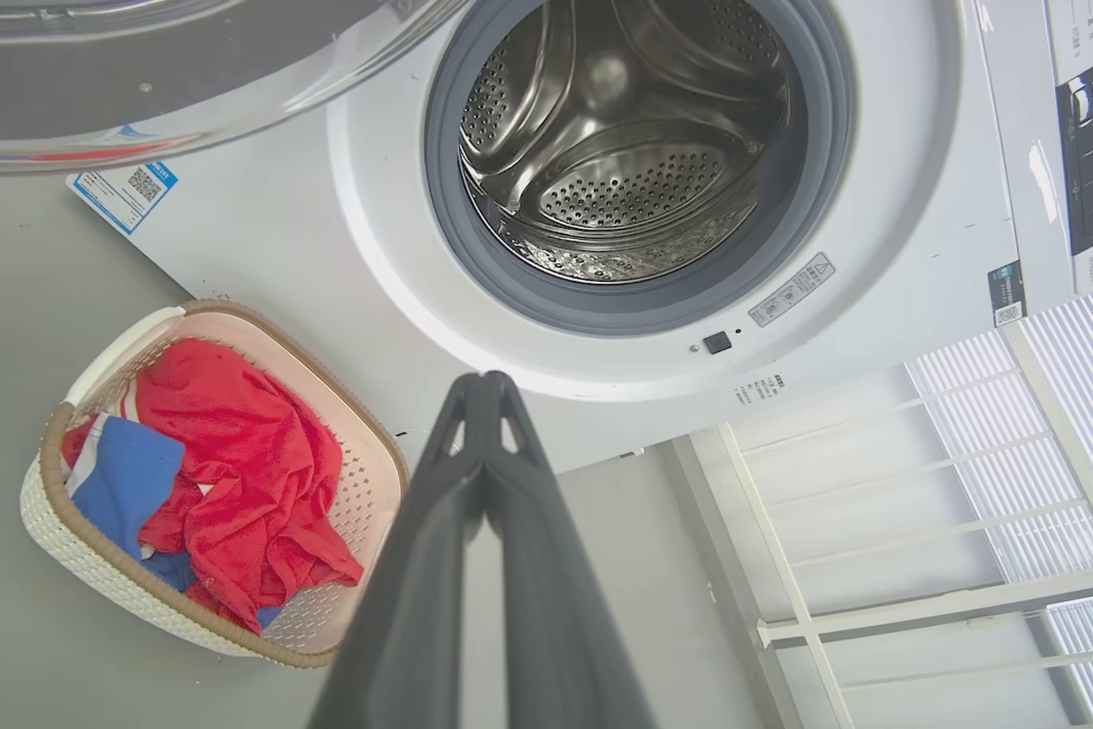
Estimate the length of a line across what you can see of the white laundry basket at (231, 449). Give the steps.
Physical span ≈ 26.0 cm
Edges: (152, 624), (285, 334)
Span in pixels = √((285 - 152)² + (624 - 334)²) = 319 px
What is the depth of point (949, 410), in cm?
160.7
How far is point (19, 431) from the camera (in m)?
0.405
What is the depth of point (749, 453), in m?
1.967
